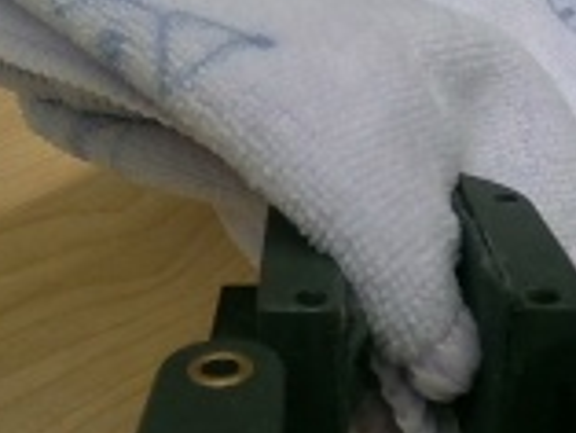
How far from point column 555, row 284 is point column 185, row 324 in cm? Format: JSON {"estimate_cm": 15.6}
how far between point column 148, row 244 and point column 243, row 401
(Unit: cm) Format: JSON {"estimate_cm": 17.5}
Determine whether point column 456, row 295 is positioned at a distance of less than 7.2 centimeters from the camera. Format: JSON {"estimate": false}
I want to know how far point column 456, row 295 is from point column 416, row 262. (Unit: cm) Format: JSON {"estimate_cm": 0.6}
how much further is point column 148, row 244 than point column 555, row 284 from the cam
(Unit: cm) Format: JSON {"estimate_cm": 15.8}
